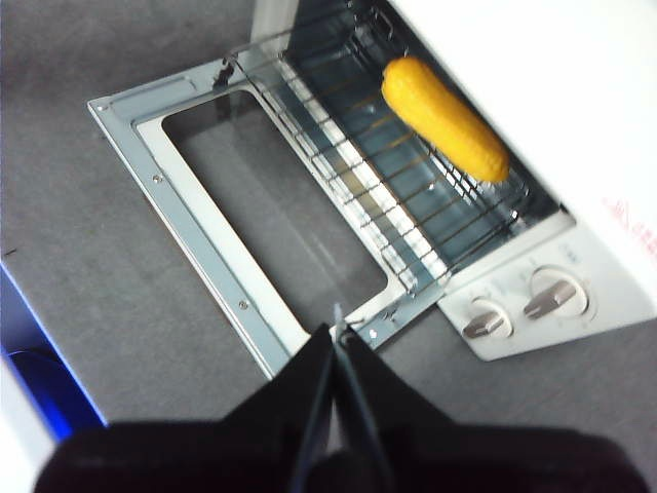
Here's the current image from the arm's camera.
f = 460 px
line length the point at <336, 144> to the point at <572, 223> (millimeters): 222
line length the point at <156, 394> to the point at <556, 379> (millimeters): 360
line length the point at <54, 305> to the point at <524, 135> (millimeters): 346
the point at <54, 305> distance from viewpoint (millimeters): 349
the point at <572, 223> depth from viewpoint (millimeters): 260
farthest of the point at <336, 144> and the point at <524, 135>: point at <336, 144>
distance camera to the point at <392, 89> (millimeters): 382
